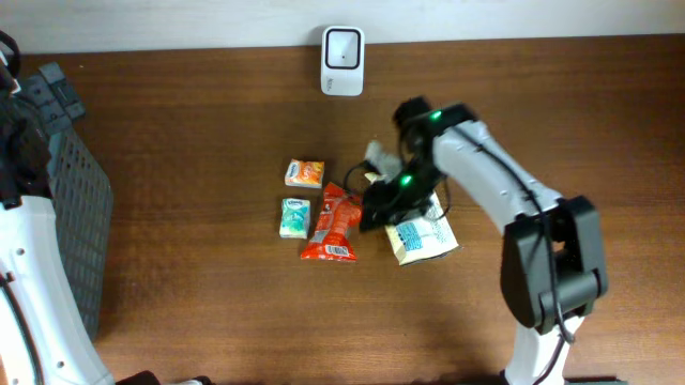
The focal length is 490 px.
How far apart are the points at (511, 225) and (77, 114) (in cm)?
50.8
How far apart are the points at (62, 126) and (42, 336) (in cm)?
27.6
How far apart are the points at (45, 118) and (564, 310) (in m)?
0.601
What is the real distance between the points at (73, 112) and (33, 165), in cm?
20.1
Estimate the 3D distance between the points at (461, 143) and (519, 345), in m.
0.267
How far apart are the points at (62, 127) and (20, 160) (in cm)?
17.9
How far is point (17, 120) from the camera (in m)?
0.426
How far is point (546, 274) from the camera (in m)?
0.487
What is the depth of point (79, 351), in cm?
39.3
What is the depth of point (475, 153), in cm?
58.1
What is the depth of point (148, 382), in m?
0.460
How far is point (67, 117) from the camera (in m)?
0.558
